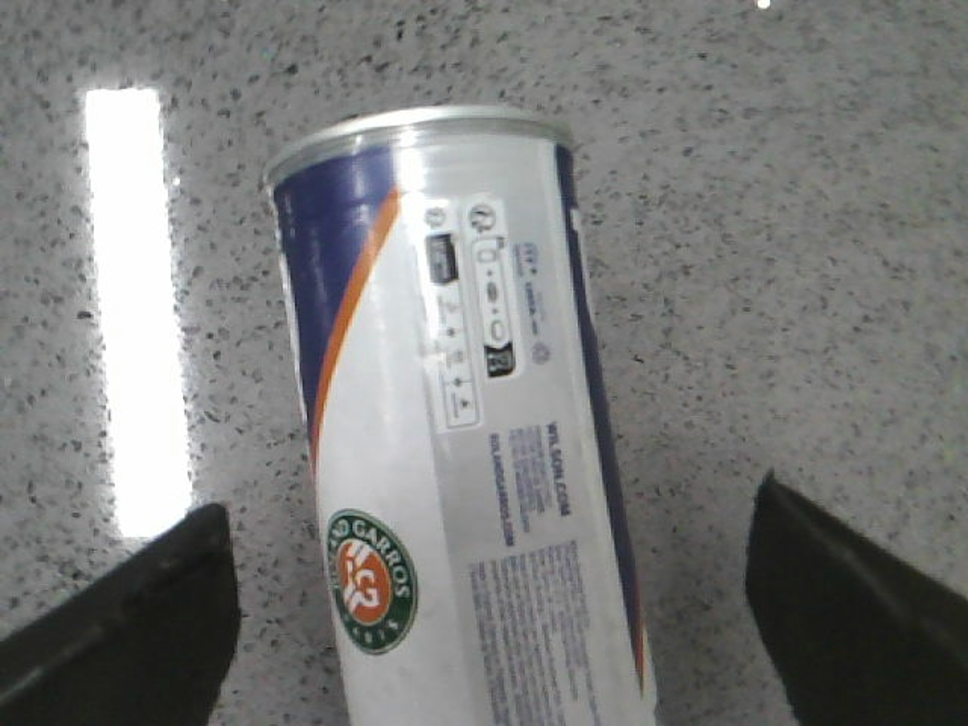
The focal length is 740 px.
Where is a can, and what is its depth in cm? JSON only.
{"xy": [471, 452], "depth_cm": 15.0}
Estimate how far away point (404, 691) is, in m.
0.15
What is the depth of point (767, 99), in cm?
25.2
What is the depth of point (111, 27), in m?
0.21
